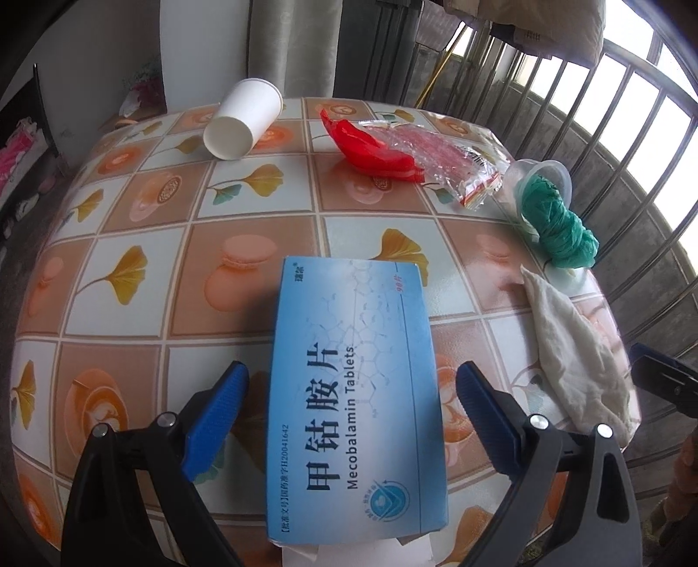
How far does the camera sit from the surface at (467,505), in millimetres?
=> Close to 97 mm.
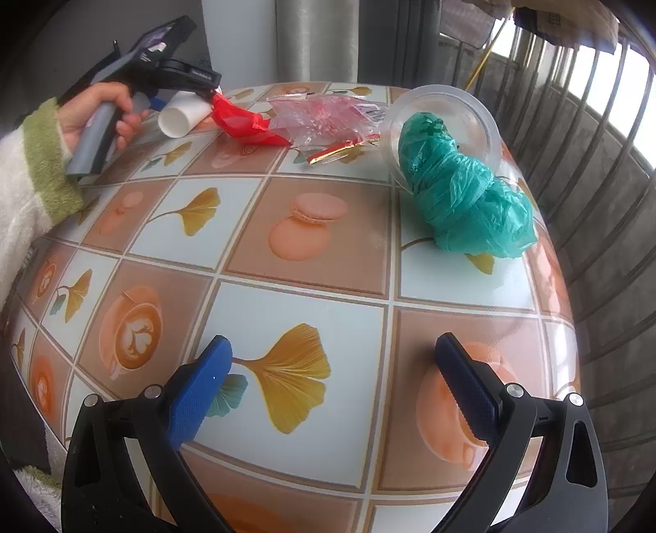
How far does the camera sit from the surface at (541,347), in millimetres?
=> Close to 104 mm.
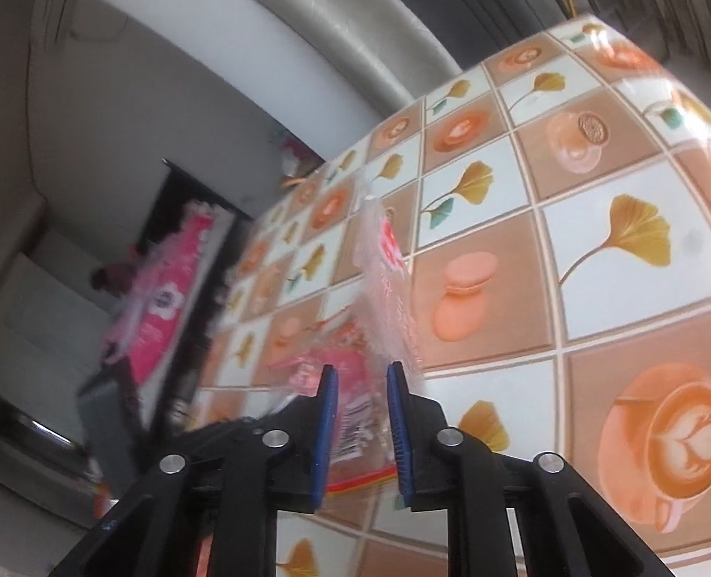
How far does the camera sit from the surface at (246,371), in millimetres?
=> Close to 337 mm.
